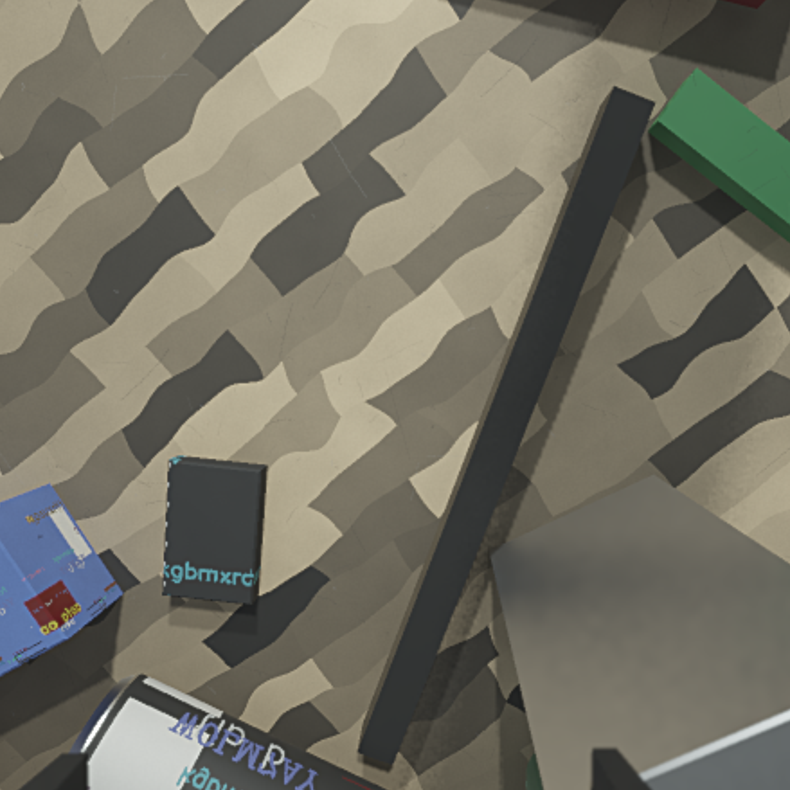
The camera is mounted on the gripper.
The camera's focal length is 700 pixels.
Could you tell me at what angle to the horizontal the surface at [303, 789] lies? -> 68 deg
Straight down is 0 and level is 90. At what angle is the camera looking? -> 6 deg
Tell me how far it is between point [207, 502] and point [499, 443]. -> 10.9 cm
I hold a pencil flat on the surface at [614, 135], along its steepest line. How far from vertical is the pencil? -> 90 deg
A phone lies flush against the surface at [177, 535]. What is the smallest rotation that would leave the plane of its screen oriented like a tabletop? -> 0 deg
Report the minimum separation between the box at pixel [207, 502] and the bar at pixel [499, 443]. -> 5.6 cm
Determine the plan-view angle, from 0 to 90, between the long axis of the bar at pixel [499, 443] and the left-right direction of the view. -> 70 deg
